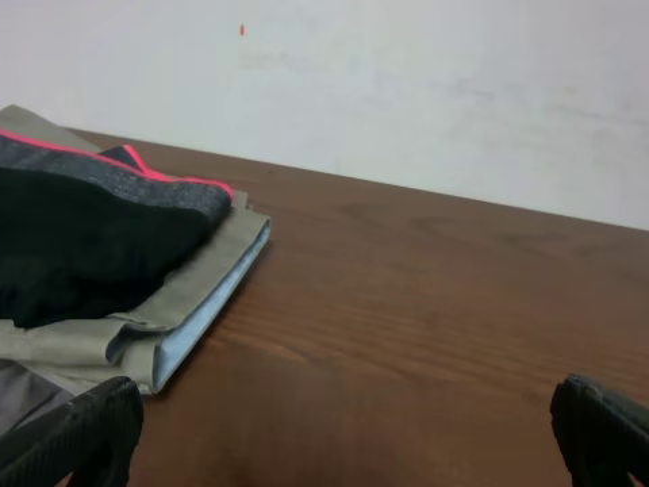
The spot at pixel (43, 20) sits 57.6 centimeters from the camera.
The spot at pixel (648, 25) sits 46.8 centimeters from the camera.
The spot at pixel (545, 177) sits 57.3 centimeters from the camera.
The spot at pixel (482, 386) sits 31.9 centimeters from the camera.
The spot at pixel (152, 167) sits 56.6 centimeters from the camera.
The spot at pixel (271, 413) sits 28.1 centimeters from the camera.
